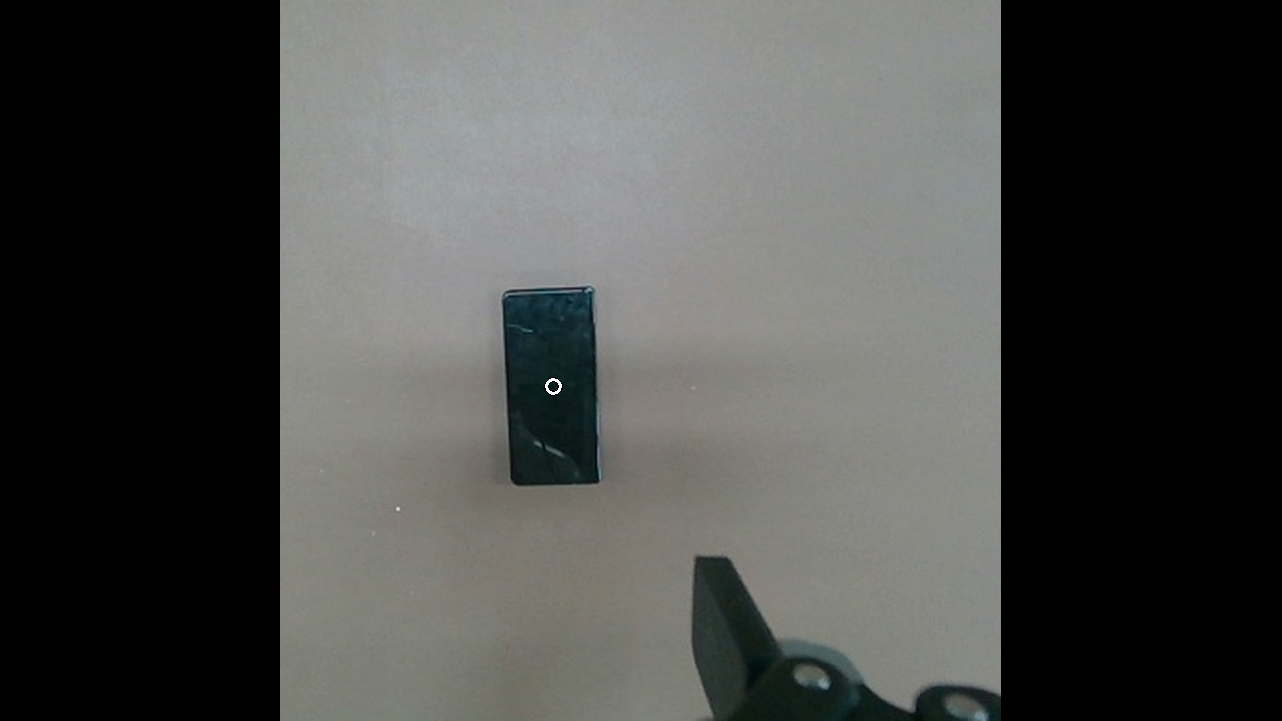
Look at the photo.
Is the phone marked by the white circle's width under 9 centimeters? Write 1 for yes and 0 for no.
1
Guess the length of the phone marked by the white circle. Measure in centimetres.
Approx. 15.5 centimeters.
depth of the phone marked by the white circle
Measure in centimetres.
Approx. 56.1 centimeters.
